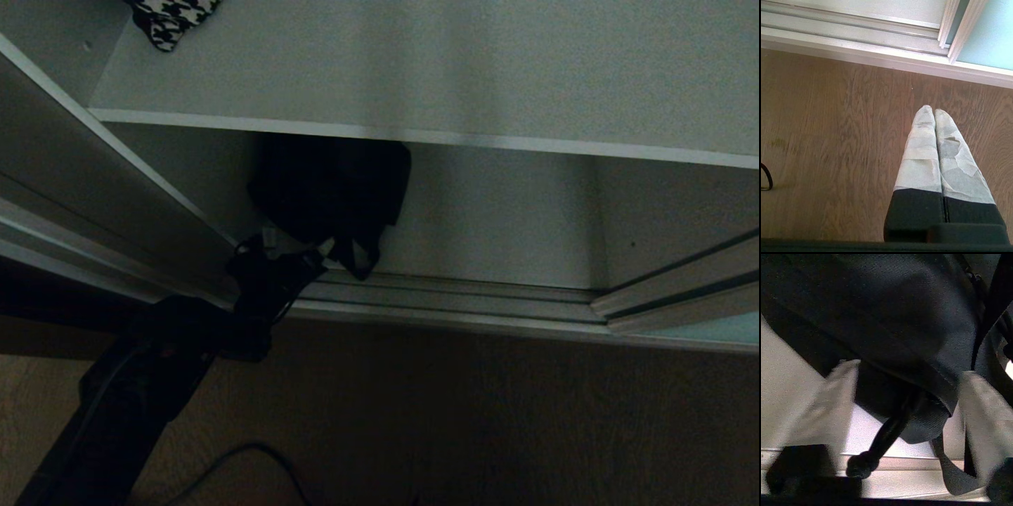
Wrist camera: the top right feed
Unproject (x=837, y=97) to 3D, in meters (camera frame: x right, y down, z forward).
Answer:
(-0.135, -0.080, 0.642)

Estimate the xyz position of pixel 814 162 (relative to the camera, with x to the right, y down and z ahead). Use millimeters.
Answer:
(-191, 97, 625)

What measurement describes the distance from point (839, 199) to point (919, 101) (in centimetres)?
33.9

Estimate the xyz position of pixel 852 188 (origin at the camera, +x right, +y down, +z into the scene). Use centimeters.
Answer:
(-9.0, 16.6, 61.0)

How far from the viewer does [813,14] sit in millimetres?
600

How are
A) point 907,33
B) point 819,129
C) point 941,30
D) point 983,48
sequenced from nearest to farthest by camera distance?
point 983,48 → point 941,30 → point 907,33 → point 819,129

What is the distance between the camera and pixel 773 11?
0.607 metres

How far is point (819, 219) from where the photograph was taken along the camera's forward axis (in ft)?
1.986

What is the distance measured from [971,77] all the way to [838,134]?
396 millimetres

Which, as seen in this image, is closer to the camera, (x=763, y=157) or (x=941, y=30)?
(x=941, y=30)

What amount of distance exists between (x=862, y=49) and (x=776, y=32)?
22.0 cm

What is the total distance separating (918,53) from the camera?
1.866ft

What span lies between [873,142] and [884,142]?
3.0 centimetres

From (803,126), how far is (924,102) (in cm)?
34.0

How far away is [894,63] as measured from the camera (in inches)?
24.27

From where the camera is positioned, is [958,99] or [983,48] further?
[958,99]

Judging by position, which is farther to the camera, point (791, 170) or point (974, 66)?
point (791, 170)

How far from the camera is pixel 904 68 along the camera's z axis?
2.056 feet

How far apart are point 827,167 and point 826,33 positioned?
0.348 meters

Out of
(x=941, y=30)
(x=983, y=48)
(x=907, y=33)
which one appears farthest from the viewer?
(x=907, y=33)

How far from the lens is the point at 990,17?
36.4 centimetres

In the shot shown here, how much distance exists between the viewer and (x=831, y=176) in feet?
2.025

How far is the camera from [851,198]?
0.607 meters
